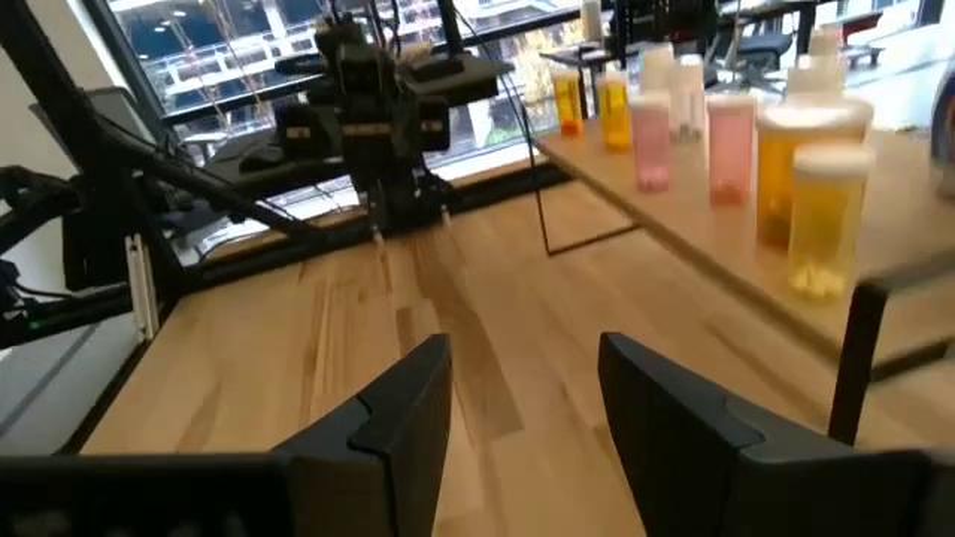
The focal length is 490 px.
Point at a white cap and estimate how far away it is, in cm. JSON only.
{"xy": [824, 161], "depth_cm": 18.2}
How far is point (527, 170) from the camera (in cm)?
81.4
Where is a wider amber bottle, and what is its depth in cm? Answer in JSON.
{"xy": [800, 121], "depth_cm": 20.7}
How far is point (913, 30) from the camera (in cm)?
413.3
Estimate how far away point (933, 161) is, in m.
0.250
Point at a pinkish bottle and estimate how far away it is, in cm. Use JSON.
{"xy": [651, 103], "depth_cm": 31.4}
